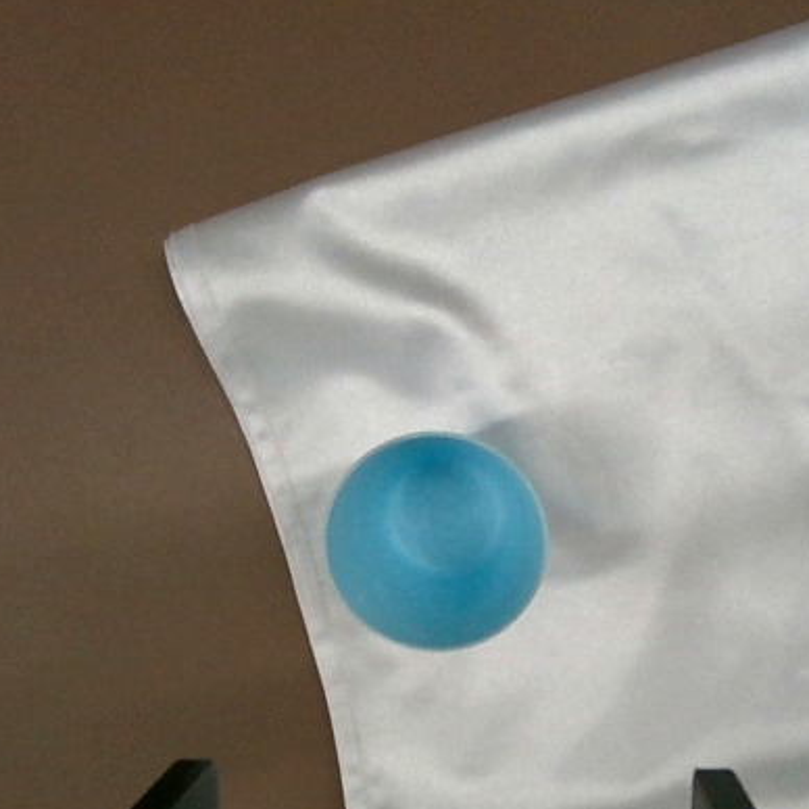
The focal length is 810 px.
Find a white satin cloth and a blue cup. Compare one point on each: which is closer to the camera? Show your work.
White satin cloth: pixel (799, 303), depth ≈ 33.7 cm
Blue cup: pixel (438, 530), depth ≈ 26.8 cm
Compare the depths: 26.8 < 33.7
Answer: blue cup
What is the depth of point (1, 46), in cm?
34.5
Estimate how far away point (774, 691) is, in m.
0.358
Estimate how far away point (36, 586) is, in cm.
37.9
